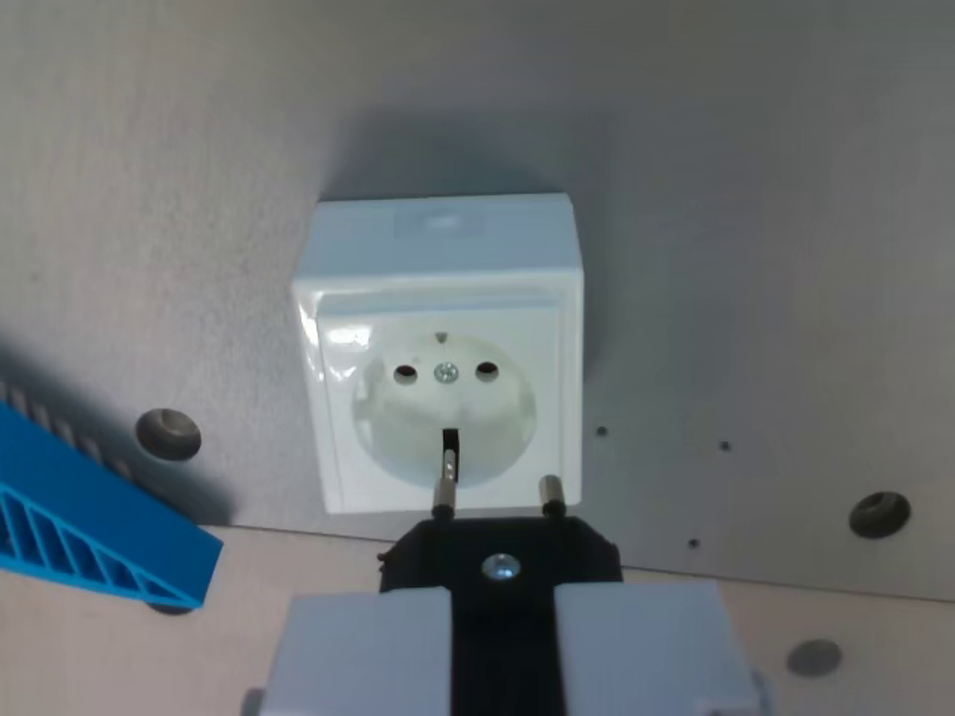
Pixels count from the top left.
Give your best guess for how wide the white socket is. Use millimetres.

About 60 mm, judging by the image.

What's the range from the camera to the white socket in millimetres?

About 187 mm from the camera.

